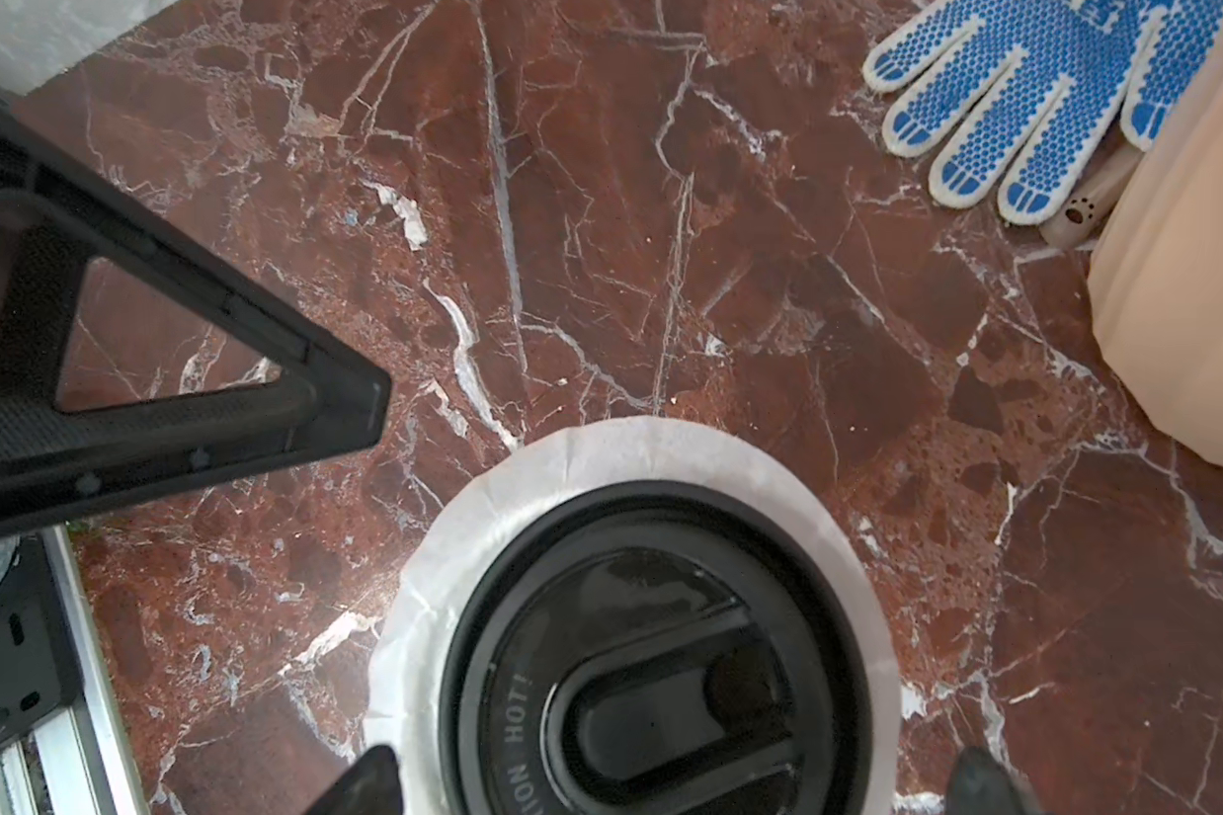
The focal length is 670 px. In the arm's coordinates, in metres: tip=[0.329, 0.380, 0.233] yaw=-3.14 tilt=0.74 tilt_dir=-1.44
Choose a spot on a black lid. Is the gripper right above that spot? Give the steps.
Black lid: pixel (654, 704)
Going straight down, the gripper lands at: (692, 728)
Gap right in the picture ≈ -0.007 m
Gap up in the picture ≈ 0.004 m
Picture right, in the arm's axes = (cos(yaw), sin(yaw)) = (cos(-3.14), sin(-3.14)) = (-1.000, -0.002)
Picture up, in the arm's axes = (-sin(yaw), cos(yaw)) = (0.002, -1.000)
Move = gap right × picture right + gap up × picture up = -0.007 × (-1.000, -0.002) + 0.004 × (0.002, -1.000) = (0.007, -0.004) m
New position = tip + move = (0.329, 0.380) + (0.007, -0.004) = (0.336, 0.376) m
Distance to move = √(0.007² + (-0.004)²) = 0.008 m
Lined up (within 0.02 m)? 0.008 < 0.02, so yes
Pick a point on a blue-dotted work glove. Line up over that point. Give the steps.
Blue-dotted work glove: pixel (1082, 13)
Going straight down, the gripper lands at: (692, 728)
Gap right in the picture ≈ 0.191 m
Gap up in the picture ≈ 0.299 m
Picture right, in the arm's axes = (cos(yaw), sin(yaw)) = (cos(-3.14), sin(-3.14)) = (-1.000, -0.002)
Picture up, in the arm's axes = (-sin(yaw), cos(yaw)) = (0.002, -1.000)
Move = gap right × picture right + gap up × picture up = 0.191 × (-1.000, -0.002) + 0.299 × (0.002, -1.000) = (-0.190, -0.299) m
New position = tip + move = (0.329, 0.380) + (-0.190, -0.299) = (0.139, 0.081) m
Distance to move = √((-0.190)² + (-0.299)²) = 0.354 m
Already lined up (within 0.02 m)? 0.354 ≥ 0.02, so no
